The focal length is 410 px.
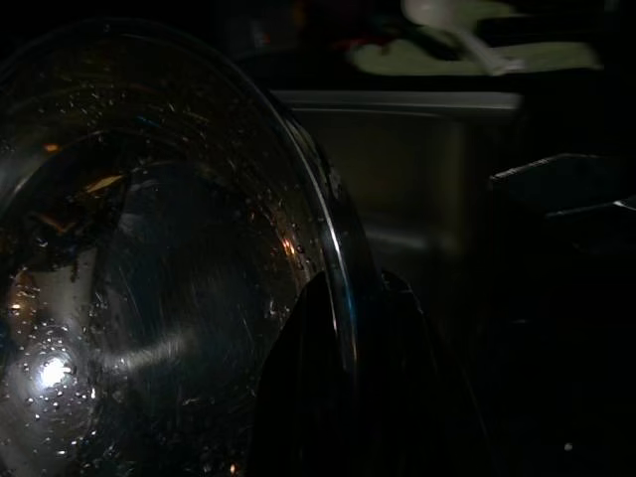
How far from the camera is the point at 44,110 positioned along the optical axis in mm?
139

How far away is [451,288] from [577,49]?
303 mm

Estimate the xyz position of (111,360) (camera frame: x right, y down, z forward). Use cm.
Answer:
(-8.0, 4.8, 15.3)

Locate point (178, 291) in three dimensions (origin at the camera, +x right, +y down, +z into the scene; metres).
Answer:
(-0.050, 0.020, 0.140)

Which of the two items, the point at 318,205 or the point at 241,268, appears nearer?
the point at 318,205

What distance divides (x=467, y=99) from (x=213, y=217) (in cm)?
39.2

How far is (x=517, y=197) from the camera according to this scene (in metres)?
0.16

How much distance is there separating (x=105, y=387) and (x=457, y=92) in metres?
0.44

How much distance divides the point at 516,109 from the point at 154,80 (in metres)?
0.39

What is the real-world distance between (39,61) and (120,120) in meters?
0.03

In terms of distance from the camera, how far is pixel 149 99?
0.13 meters

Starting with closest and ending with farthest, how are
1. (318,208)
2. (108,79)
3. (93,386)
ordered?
1. (318,208)
2. (108,79)
3. (93,386)

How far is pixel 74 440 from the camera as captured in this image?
0.15 m

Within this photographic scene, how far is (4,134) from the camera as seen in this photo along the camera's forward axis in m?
0.15

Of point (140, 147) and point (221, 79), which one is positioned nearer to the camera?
point (221, 79)

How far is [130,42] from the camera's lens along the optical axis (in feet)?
0.35

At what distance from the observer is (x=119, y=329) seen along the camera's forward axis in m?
0.15

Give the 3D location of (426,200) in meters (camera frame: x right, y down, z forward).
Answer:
(0.132, -0.043, 0.509)

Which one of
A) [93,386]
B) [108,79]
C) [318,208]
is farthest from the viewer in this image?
[93,386]

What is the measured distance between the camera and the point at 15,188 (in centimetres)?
15.6

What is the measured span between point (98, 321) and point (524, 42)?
1.752 ft

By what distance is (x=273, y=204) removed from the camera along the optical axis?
0.12 meters
